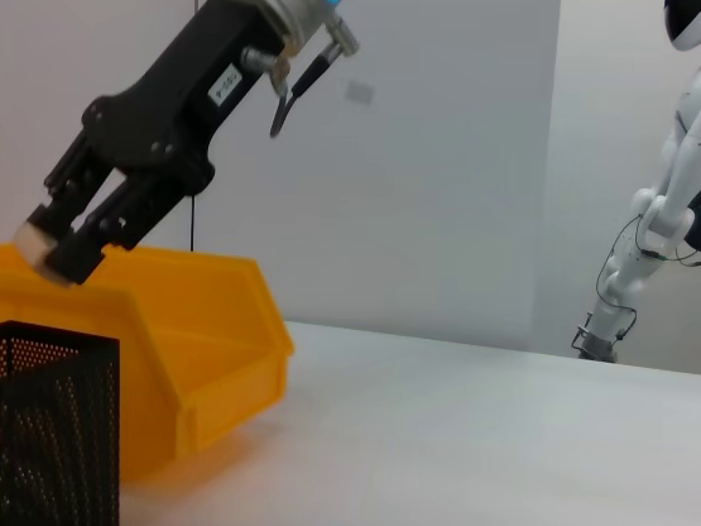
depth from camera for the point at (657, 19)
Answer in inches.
It's roughly 91 inches from the lens.
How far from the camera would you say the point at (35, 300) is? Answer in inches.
Depth: 18 inches.
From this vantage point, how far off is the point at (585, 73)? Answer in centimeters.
Around 239 centimeters.
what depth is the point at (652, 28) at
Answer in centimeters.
Around 232 centimeters.
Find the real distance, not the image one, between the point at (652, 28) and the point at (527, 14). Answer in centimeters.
Roughly 176 centimeters.
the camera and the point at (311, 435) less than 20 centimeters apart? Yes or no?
no
